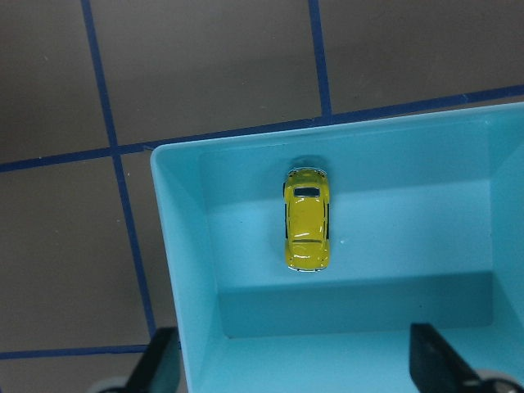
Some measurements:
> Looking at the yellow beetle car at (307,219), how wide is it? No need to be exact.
4 cm.
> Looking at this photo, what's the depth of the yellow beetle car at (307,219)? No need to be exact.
38 cm.
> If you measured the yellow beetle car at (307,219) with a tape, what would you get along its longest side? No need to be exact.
11 cm.
